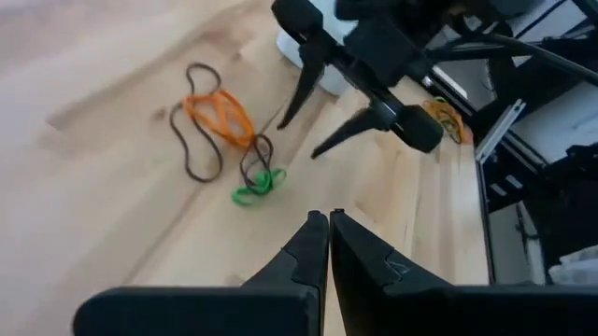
The spot at 289,18 to the spot at 193,84, how far in centimeters?

12.7 cm

What's the depth to the spot at 397,278 in centimeters?

6.0 cm

I'd like the distance from the camera to the spot at 193,84. Give it in centimeters.

31.7 cm

What's the camera's distance to the spot at 377,142 in centimeters?

44.5 cm

Depth reading at the spot at 289,18 in centimeters?

25.2 cm

